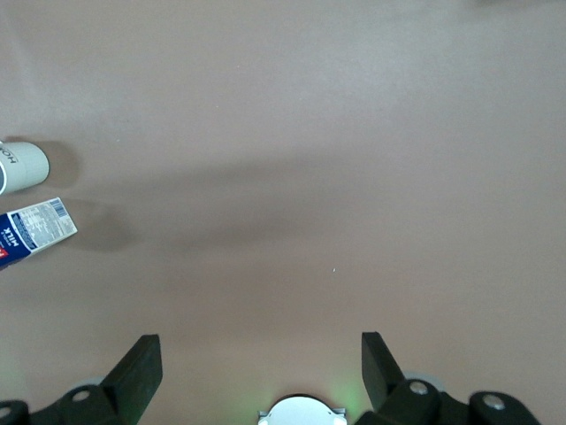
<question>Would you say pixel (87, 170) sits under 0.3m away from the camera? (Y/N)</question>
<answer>N</answer>
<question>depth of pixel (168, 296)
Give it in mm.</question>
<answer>It's 672mm away.</answer>
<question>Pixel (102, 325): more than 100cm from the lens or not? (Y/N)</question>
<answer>N</answer>
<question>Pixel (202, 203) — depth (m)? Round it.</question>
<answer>Maybe 0.61m.</answer>
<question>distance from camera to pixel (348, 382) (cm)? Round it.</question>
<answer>Maybe 69cm.</answer>
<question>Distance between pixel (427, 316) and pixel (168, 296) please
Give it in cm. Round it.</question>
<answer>Straight line: 50cm.</answer>
